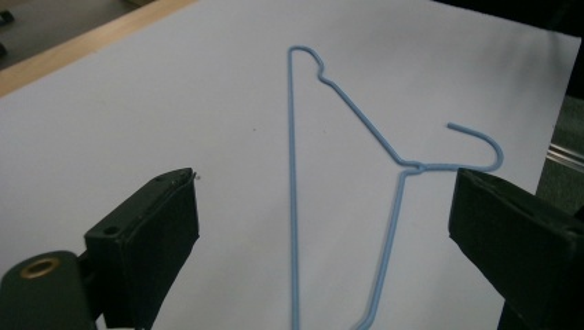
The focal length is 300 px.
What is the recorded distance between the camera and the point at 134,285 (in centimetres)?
6.2

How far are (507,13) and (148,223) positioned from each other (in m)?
0.607

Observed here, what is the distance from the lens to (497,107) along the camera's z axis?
1.037 ft

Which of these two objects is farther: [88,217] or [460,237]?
[88,217]

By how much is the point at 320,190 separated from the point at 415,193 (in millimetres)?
81

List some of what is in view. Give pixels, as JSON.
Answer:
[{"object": "hanger", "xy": [413, 167]}]

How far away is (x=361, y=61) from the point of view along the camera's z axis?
368mm

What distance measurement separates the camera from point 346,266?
8.53 inches

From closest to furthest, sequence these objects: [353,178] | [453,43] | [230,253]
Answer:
[230,253], [353,178], [453,43]

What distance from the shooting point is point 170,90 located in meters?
0.335

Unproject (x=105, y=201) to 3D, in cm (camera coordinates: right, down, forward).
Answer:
(-15.6, 3.0, 24.8)

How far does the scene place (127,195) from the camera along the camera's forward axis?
251 millimetres

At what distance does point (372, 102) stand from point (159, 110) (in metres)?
0.228

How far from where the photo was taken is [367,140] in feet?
0.950

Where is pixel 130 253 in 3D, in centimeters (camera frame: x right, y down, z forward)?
(-3.3, 1.8, 6.1)

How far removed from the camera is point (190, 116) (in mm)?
310

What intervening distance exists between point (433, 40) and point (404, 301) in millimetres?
342

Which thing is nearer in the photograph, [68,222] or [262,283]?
[262,283]
